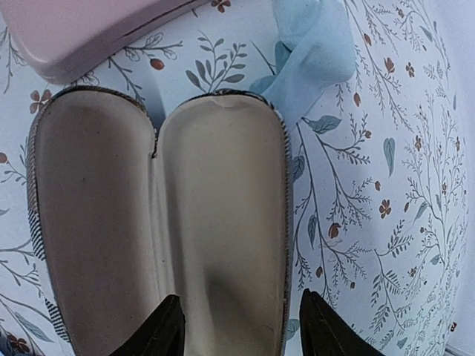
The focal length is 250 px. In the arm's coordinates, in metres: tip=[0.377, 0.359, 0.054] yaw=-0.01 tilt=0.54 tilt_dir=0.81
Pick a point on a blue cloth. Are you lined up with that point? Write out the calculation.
Blue cloth: at (315, 59)
Spot straight below the gripper: (233, 294)
Error right in the picture: about 0.048 m
Error up in the picture: about 0.109 m
Picture right, in the arm's axes = (cos(yaw), sin(yaw)) = (cos(-0.01), sin(-0.01)) = (1.000, -0.010)
Picture up, in the arm's axes = (-sin(yaw), cos(yaw)) = (0.010, 1.000)
Move = error right * picture right + error up * picture up = 0.048 * (1.000, -0.010) + 0.109 * (0.010, 1.000) = (0.049, 0.109) m
New position = tip + move = (0.377, 0.359) + (0.049, 0.109) = (0.426, 0.468) m
Length of the move = sqrt(0.049^2 + 0.109^2) = 0.120 m
Lined up (within 0.02 m)? 0.120 >= 0.02, so no
